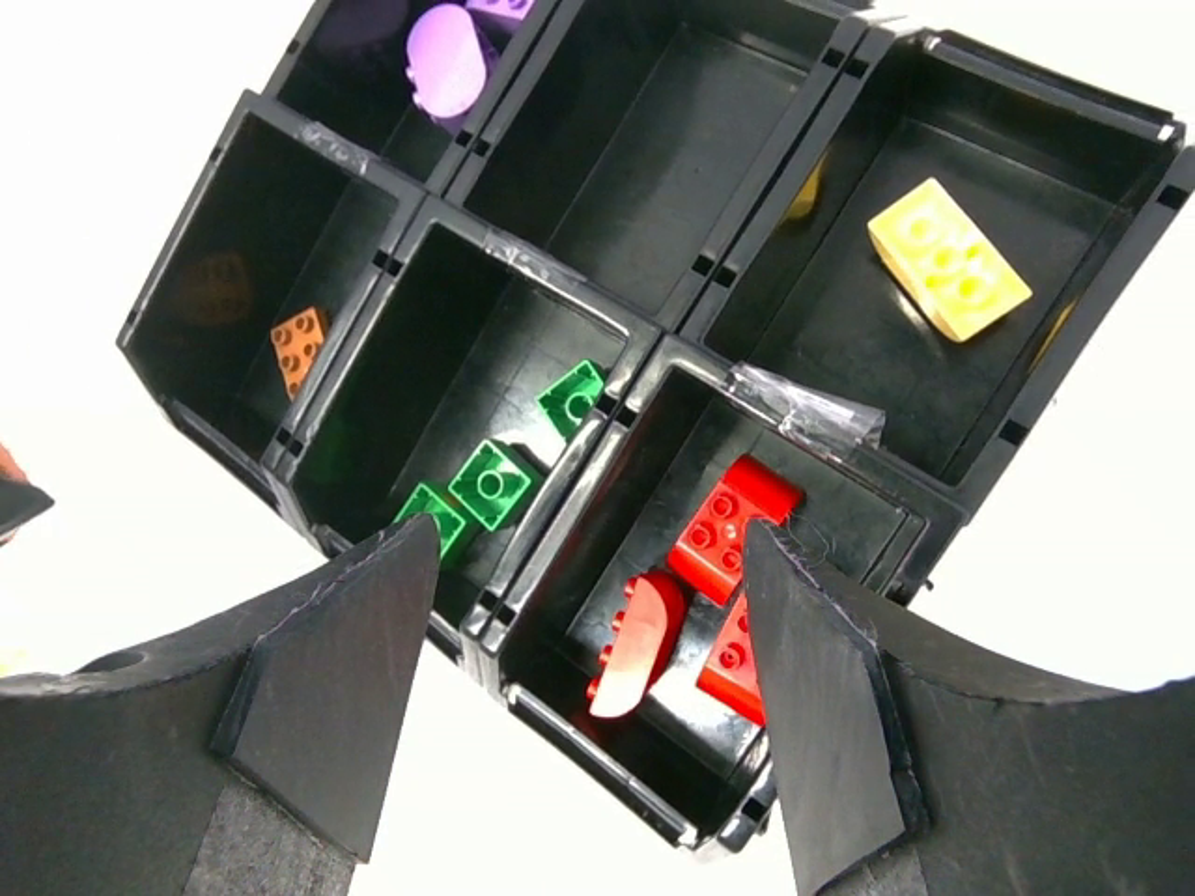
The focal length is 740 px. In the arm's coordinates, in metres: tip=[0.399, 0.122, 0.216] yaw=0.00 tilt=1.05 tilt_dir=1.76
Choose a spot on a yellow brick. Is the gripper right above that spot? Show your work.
Yellow brick: at (940, 256)
Where the gripper would land: (742, 545)
Gap right in the picture ≈ 0.089 m
Gap up in the picture ≈ 0.117 m
Picture right, in the arm's axes = (cos(yaw), sin(yaw)) = (cos(0.00), sin(0.00)) = (1.000, 0.000)
Picture up, in the arm's axes = (-sin(yaw), cos(yaw)) = (0.000, 1.000)
Move = gap right · picture right + gap up · picture up = 0.089 · (1.000, 0.000) + 0.117 · (0.000, 1.000) = (0.089, 0.117) m
New position = tip + move = (0.399, 0.122) + (0.089, 0.117) = (0.488, 0.239) m
Distance to move = √(0.089² + 0.117²) = 0.147 m
Lined up (within 0.02 m)? 0.147 ≥ 0.02, so no
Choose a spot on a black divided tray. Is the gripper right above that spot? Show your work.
Black divided tray: at (604, 219)
Where the gripper would land: (742, 545)
Gap right in the picture ≈ -0.063 m
Gap up in the picture ≈ 0.163 m
Picture right, in the arm's axes = (cos(yaw), sin(yaw)) = (cos(0.00), sin(0.00)) = (1.000, 0.000)
Picture up, in the arm's axes = (-sin(yaw), cos(yaw)) = (0.000, 1.000)
Move = gap right · picture right + gap up · picture up = -0.063 · (1.000, 0.000) + 0.163 · (0.000, 1.000) = (-0.063, 0.163) m
New position = tip + move = (0.399, 0.122) + (-0.063, 0.163) = (0.336, 0.285) m
Distance to move = √((-0.063)² + 0.163²) = 0.175 m
Lined up (within 0.02 m)? 0.175 ≥ 0.02, so no
